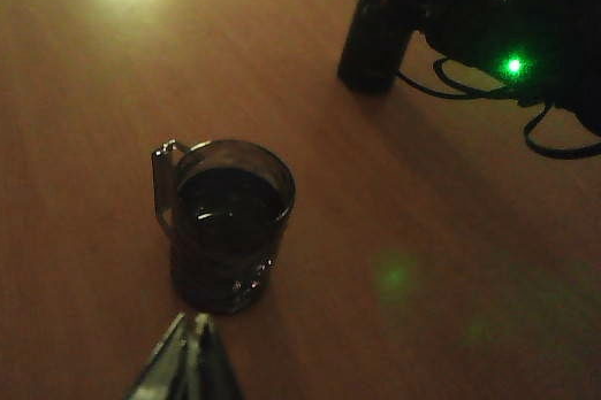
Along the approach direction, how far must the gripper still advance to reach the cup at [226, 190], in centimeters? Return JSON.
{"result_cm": 22.0}
